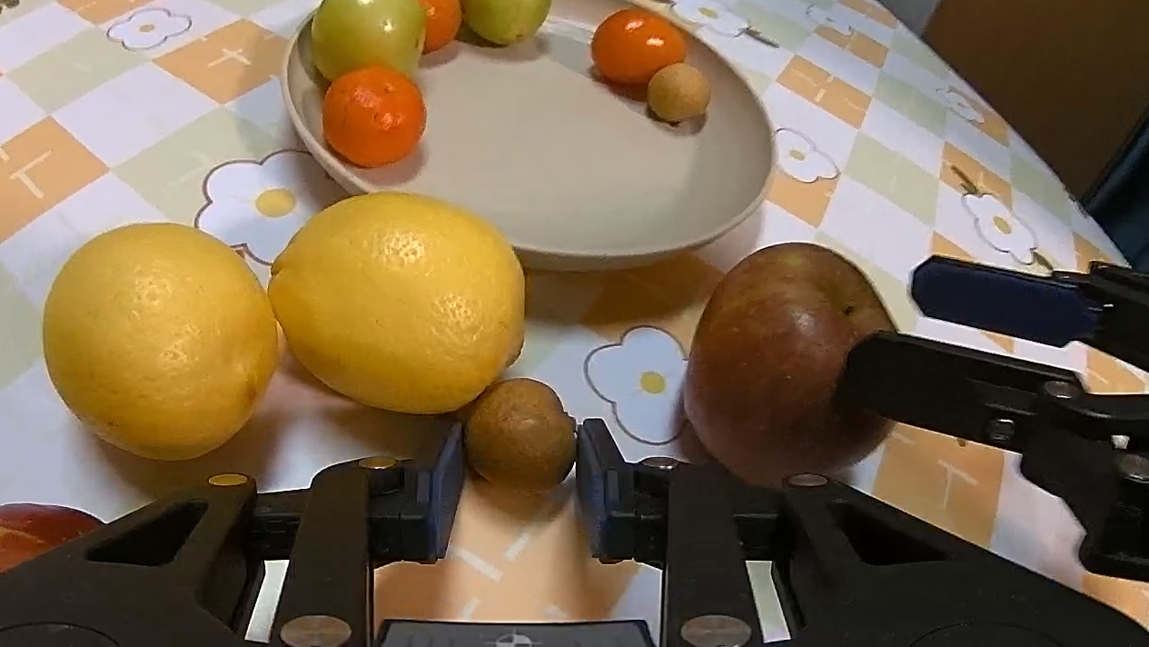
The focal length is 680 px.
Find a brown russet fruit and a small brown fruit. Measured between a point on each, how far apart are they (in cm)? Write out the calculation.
Brown russet fruit: at (783, 320), depth ≈ 15.5 cm
Small brown fruit: at (520, 431), depth ≈ 15.3 cm
Offset in the image plane ≈ 6.8 cm
Depth offset = 15.5 − 15.3 = 0.2 cm
Straight-line distance = √(offset in the image plane² + depth offset²) = √(6.8² + 0.2²) = 6.8 cm
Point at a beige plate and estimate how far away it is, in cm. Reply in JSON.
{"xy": [561, 156], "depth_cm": 26.4}
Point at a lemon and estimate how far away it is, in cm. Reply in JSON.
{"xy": [163, 349], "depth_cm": 12.9}
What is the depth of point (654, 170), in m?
0.270
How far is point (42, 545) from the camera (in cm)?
9.1
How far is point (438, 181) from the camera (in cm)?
24.1
